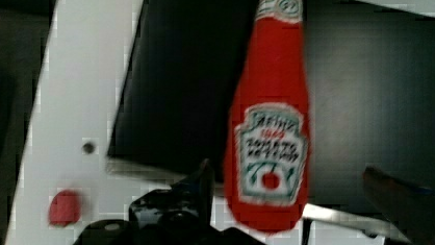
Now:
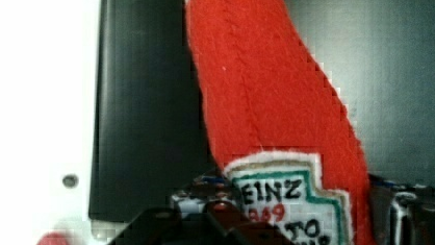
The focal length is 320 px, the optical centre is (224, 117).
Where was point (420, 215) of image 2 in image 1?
on the gripper
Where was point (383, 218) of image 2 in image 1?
on the gripper
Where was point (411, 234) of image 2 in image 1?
on the gripper
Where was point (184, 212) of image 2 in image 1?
on the gripper
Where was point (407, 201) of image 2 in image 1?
on the gripper
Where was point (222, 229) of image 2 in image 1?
on the gripper
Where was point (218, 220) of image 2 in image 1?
on the gripper
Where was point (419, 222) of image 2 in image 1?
on the gripper
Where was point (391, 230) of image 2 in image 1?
on the gripper
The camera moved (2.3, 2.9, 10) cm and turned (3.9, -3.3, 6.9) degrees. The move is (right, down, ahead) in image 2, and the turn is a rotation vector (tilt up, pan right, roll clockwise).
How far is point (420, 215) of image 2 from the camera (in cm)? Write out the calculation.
Match in image 1: it moves with the camera, so can't triangulate
Depth by eye ~ 10.8 cm
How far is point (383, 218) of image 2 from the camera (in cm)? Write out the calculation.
Match in image 1: it moves with the camera, so can't triangulate
Depth by eye ~ 13.0 cm
